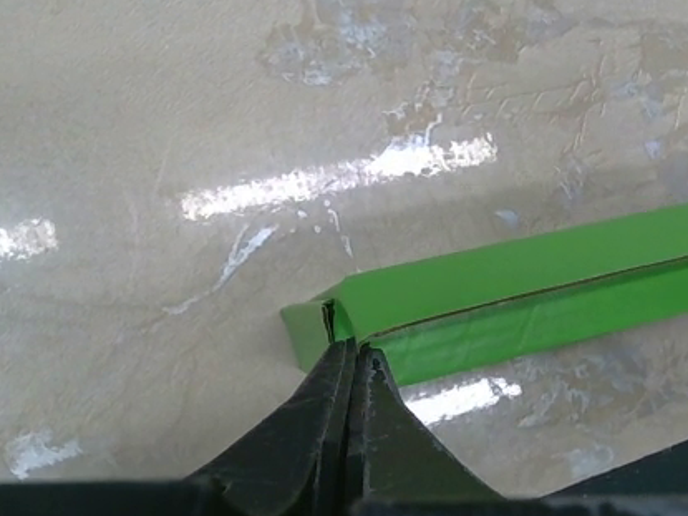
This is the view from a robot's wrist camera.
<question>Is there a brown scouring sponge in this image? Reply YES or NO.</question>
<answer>NO</answer>
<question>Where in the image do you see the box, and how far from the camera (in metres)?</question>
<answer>(547, 286), 0.15m</answer>
